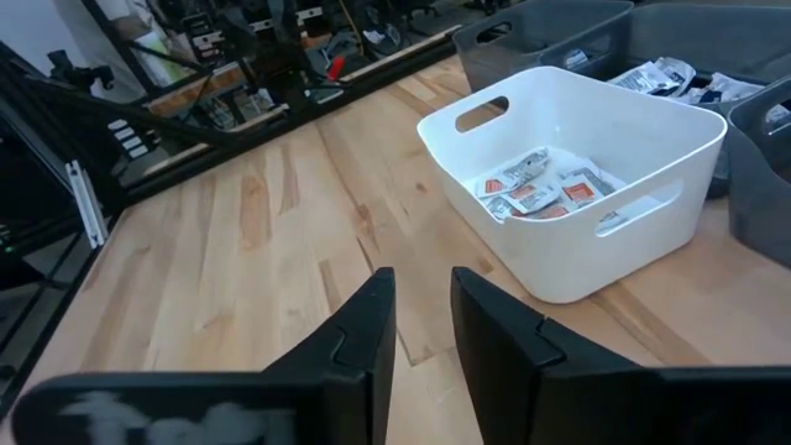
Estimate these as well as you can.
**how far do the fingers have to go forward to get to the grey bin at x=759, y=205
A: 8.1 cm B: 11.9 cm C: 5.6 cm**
B

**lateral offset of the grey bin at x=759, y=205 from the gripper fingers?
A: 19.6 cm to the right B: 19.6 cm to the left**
A

